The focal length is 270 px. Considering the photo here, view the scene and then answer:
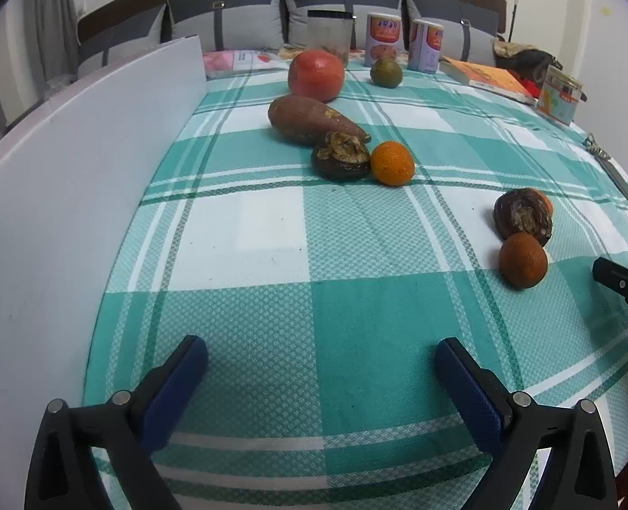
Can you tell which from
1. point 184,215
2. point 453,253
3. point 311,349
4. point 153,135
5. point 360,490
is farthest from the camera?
point 153,135

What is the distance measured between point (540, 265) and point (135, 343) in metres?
0.213

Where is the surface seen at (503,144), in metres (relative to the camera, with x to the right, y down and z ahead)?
(0.219, -0.130, 0.245)

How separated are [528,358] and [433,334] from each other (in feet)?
0.188

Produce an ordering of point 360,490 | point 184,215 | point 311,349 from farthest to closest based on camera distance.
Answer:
point 184,215 → point 311,349 → point 360,490

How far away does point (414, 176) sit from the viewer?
190 millimetres

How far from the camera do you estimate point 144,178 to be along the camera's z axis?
0.185 metres

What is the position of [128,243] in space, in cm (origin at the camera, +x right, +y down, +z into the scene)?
(-12.4, -0.9, 15.3)

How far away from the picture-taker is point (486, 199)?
0.579 feet

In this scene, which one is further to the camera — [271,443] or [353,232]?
[353,232]

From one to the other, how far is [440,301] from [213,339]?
10.9cm

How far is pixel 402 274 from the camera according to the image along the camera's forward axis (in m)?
0.134

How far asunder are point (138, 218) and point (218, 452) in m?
0.161

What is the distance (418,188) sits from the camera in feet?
0.593

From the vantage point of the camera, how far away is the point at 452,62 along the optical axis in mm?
452

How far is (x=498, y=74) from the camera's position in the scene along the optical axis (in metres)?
0.445

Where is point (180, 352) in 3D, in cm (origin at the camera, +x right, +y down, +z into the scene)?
(-5.1, 3.6, 9.0)

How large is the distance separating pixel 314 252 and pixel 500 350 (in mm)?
109

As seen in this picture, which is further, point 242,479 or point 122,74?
point 122,74

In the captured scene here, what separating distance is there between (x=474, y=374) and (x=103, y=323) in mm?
176

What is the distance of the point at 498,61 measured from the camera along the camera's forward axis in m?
0.922

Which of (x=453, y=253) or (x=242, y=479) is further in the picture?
(x=453, y=253)

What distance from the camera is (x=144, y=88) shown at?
163mm
